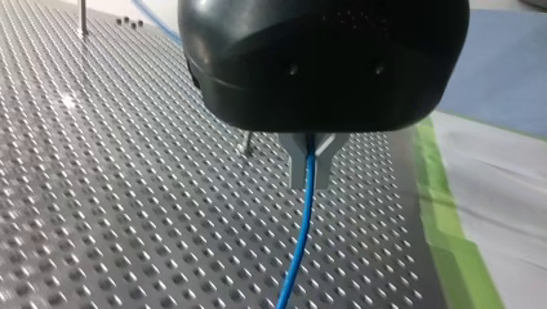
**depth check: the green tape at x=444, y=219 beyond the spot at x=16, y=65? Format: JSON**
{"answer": false}

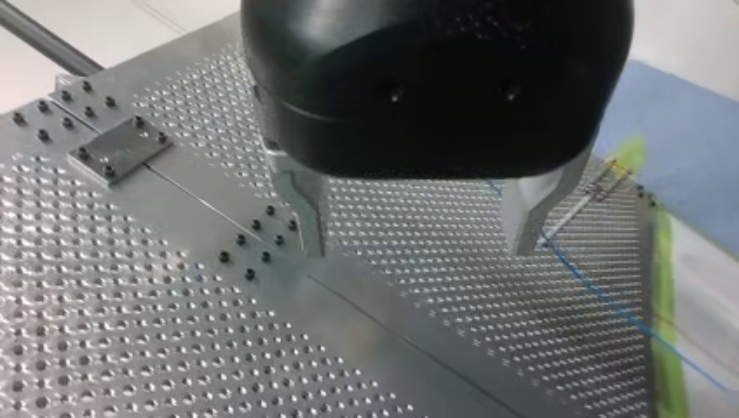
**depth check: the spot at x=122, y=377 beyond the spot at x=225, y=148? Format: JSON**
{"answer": false}

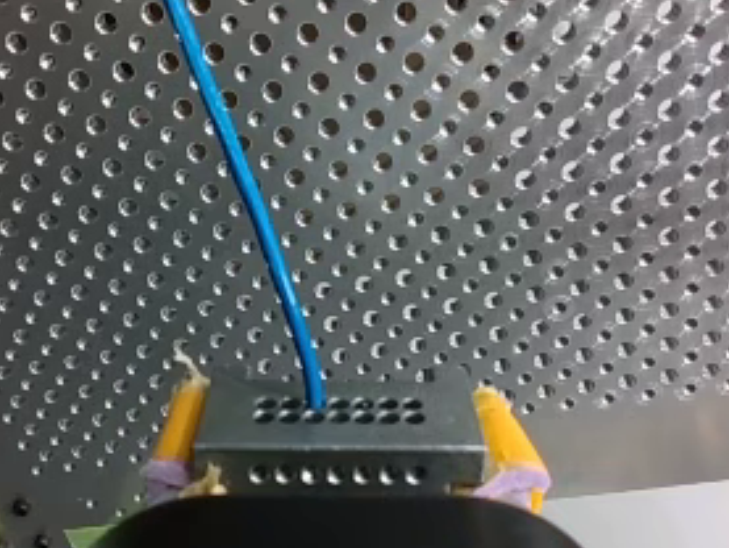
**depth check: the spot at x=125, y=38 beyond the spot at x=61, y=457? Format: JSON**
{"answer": false}

